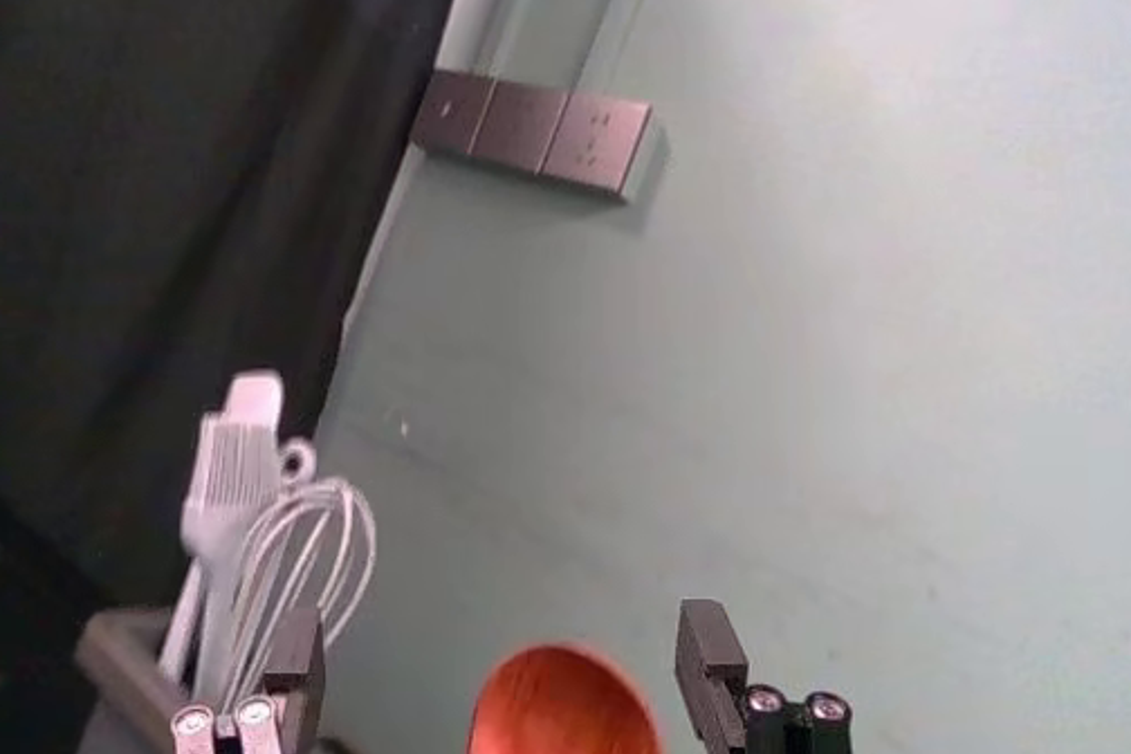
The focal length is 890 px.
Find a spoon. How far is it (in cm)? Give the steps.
Position in the image: (564, 741)
Endpoints: (471, 726), (657, 738)
Apparent size = √((657 − 471)² + (738 − 726)²) = 186 px
True size ≈ 5.5 cm
Depth = focal length × true size / apparent size = 890 × 5.5 / 186 = 26.3 cm
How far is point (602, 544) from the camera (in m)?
0.80
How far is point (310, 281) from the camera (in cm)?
97.1
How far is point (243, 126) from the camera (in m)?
0.91
